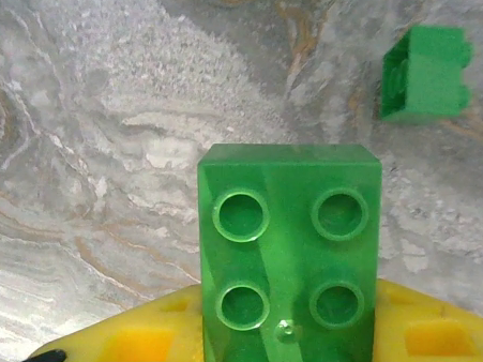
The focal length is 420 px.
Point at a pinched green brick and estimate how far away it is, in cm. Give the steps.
Location: (290, 211)
Endpoints: (201, 274), (376, 274)
Size in the image = 376 − 201 = 175 px
Physical size ≈ 3.1 cm
Depth = focal length × physical size / size in the image = 420 × 3.1 / 175 = 7.4 cm
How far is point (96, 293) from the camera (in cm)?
19.9
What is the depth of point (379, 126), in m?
0.20
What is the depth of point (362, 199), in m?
0.07
